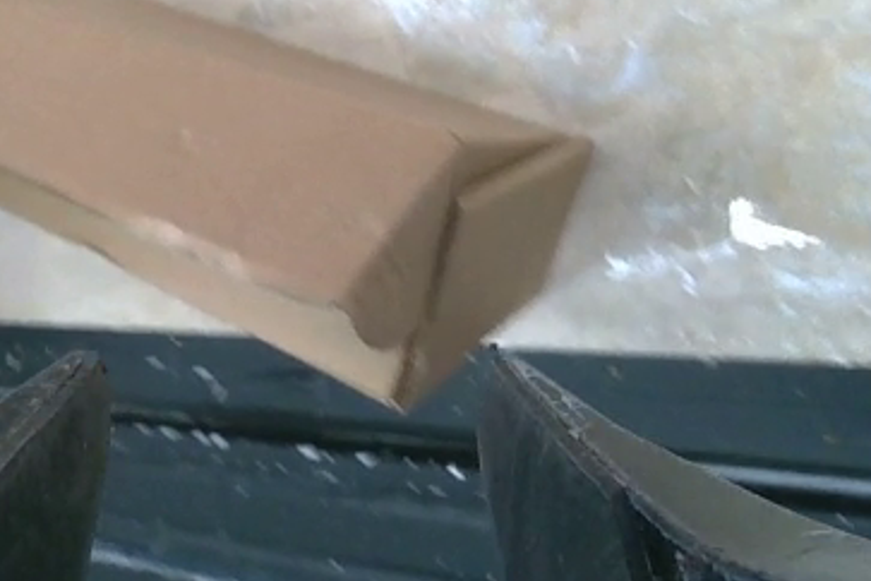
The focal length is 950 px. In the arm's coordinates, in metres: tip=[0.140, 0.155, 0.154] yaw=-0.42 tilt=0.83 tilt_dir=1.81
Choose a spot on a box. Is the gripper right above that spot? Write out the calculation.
Box: at (361, 219)
Going straight down, the gripper lands at: (418, 303)
Error right in the picture ≈ -0.006 m
Error up in the picture ≈ 0.018 m
Picture right, in the arm's axes = (cos(yaw), sin(yaw)) = (cos(-0.42), sin(-0.42)) = (0.913, -0.408)
Picture up, in the arm's axes = (-sin(yaw), cos(yaw)) = (0.408, 0.913)
Move = error right × picture right + error up × picture up = -0.006 × (0.913, -0.408) + 0.018 × (0.408, 0.913) = (0.002, 0.019) m
Target = tip + move = (0.140, 0.155) + (0.002, 0.019) = (0.142, 0.174) m
Length of the move = √(0.002² + 0.019²) = 0.019 m
Lined up (within 0.02 m)? 0.019 < 0.02, so yes
